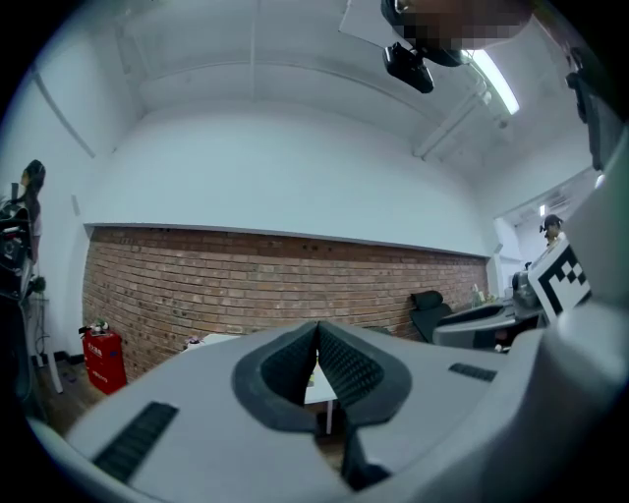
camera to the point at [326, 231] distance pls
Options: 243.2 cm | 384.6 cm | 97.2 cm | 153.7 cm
97.2 cm
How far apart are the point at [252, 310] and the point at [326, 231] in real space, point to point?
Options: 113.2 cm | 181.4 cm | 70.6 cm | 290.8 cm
70.6 cm
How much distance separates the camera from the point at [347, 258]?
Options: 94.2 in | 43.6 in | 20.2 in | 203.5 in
43.6 in
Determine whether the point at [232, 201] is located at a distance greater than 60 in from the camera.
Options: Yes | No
No
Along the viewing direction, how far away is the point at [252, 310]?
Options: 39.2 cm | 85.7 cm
85.7 cm
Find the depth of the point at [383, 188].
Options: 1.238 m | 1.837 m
1.238 m
